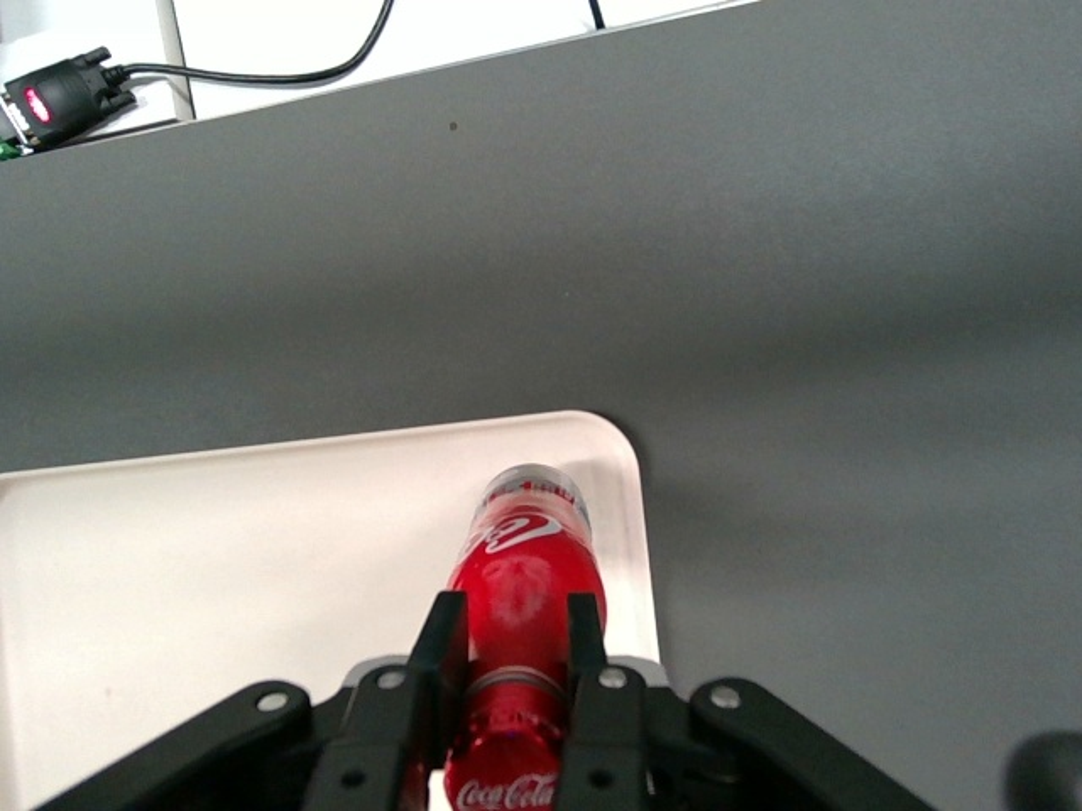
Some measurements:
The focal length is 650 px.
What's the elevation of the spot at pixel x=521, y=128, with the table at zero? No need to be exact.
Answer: 0 centimeters
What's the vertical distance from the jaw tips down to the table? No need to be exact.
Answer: 19 centimeters
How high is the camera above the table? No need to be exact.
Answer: 35 centimeters
